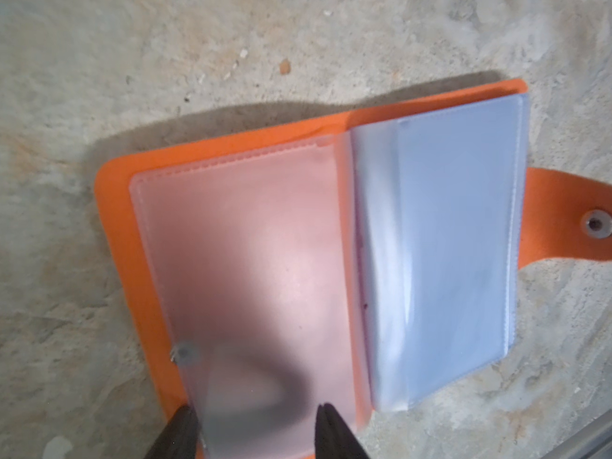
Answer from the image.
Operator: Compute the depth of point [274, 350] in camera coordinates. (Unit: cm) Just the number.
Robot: 9.2
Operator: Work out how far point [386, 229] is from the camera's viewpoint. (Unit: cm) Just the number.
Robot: 10.7
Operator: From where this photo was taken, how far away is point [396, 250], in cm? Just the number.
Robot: 11.0
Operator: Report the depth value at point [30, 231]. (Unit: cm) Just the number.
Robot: 6.5
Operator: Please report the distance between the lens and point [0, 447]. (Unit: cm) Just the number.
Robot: 6.8
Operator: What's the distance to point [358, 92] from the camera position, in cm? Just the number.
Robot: 10.4
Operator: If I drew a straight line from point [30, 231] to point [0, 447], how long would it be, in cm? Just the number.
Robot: 5.5
